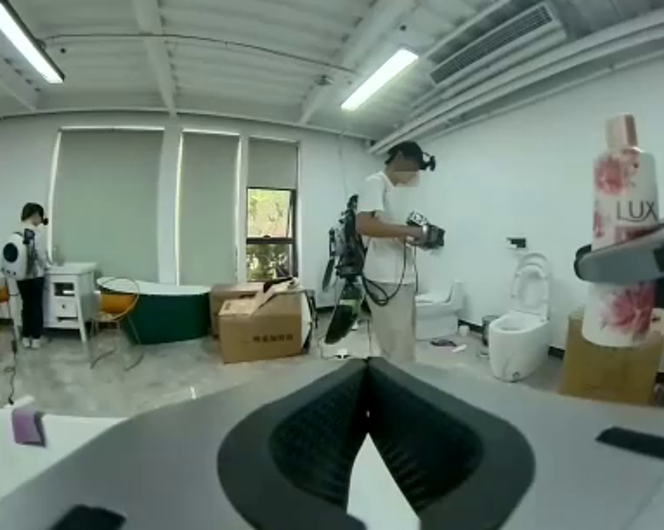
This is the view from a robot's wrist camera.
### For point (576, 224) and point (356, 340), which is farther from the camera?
Point (356, 340)

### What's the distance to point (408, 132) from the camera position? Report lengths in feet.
9.5 ft

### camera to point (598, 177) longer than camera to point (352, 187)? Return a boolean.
False

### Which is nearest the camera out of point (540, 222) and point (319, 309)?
Point (540, 222)

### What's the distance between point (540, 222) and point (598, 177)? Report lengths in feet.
7.8 ft

